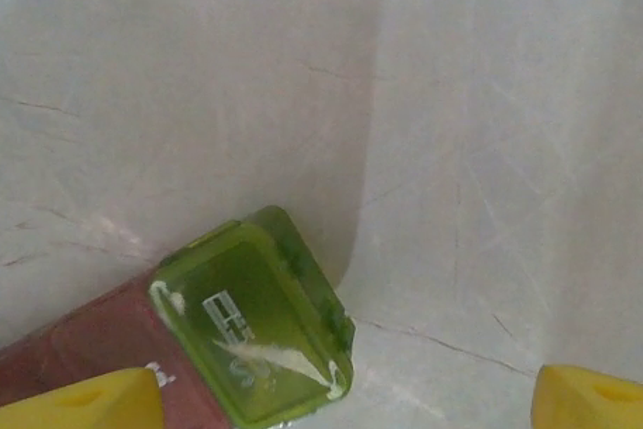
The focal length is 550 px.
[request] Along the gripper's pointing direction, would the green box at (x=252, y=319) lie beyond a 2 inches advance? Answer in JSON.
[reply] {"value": false}
